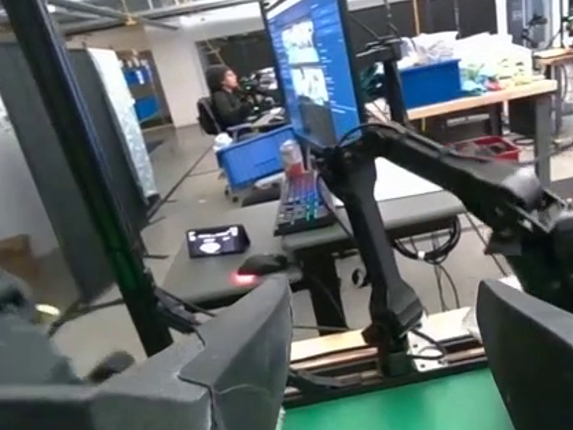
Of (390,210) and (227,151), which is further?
(227,151)

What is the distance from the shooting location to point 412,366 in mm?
740

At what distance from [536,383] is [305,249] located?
3.211 feet

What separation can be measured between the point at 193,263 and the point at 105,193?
0.664 metres

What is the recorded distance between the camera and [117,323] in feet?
10.289

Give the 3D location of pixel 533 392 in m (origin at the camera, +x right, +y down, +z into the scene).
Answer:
(0.045, 0.032, 0.075)

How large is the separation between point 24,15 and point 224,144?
215.9 cm

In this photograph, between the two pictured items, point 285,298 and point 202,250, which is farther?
point 202,250

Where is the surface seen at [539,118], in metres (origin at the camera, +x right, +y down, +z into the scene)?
(1.509, -0.578, 2.473)

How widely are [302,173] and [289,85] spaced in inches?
11.44

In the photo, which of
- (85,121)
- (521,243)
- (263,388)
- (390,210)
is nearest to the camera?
(263,388)

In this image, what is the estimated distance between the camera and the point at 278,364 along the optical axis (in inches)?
3.59

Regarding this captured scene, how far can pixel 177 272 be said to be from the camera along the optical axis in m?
1.224

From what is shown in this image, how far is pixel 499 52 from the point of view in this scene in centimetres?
255.8

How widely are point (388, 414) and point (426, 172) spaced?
401 mm

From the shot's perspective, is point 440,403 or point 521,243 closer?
point 521,243

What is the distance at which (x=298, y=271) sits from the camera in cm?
109.2

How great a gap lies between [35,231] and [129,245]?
3.891 meters

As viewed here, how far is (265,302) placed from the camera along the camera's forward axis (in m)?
0.088

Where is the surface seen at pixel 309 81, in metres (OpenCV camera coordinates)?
(0.065, -0.356, 1.190)

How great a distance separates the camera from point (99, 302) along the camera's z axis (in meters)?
3.462

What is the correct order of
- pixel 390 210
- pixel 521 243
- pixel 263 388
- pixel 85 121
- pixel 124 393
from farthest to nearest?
pixel 390 210, pixel 85 121, pixel 521 243, pixel 263 388, pixel 124 393

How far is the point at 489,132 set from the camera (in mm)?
2974
